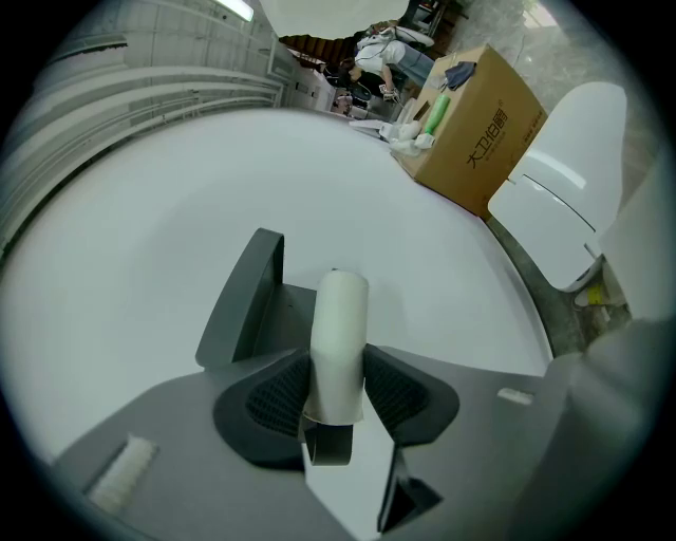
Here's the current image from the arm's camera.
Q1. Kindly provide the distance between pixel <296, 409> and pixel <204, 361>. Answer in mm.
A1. Approximately 65 mm.

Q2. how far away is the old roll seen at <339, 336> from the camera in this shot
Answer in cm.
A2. Approximately 10.6 cm.

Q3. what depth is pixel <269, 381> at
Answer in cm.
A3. Approximately 6.0 cm.

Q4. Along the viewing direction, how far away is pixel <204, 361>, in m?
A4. Approximately 0.064 m.

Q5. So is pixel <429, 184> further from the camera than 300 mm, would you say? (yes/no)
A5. Yes.

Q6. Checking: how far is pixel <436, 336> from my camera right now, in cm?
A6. Approximately 22.6 cm.

